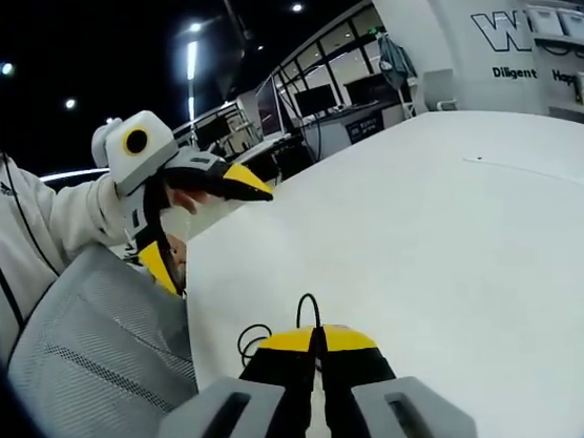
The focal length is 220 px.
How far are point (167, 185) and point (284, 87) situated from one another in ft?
17.867

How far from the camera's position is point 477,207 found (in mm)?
222

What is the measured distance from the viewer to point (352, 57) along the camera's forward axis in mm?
2980

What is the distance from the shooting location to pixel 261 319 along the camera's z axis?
23.4 cm

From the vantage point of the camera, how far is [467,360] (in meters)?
0.098

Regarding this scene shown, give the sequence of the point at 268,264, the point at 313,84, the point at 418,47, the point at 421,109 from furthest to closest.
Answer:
the point at 313,84, the point at 421,109, the point at 418,47, the point at 268,264

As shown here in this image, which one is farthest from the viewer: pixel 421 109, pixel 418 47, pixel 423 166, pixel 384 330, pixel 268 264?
pixel 421 109

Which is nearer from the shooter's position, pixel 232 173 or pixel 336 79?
pixel 232 173

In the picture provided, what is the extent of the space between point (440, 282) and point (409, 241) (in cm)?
7.6

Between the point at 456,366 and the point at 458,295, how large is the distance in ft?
0.225

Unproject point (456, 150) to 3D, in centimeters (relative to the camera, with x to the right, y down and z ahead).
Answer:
(36.9, -15.8, 38.7)

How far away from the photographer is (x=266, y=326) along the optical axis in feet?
0.733

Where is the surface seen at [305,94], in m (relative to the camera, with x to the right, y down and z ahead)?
(0.136, -1.542, 2.438)

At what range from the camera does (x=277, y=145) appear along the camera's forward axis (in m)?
0.775

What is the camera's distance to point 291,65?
165.79 inches

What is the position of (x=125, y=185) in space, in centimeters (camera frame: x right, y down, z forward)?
(-16.5, -3.3, 17.2)

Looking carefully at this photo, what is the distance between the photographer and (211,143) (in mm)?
3590

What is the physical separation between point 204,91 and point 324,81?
261.6cm

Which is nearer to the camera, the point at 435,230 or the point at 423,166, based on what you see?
the point at 435,230

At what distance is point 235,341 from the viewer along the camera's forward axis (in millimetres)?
218

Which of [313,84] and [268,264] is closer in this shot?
[268,264]

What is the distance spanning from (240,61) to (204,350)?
736mm

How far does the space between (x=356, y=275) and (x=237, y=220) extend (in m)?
0.388
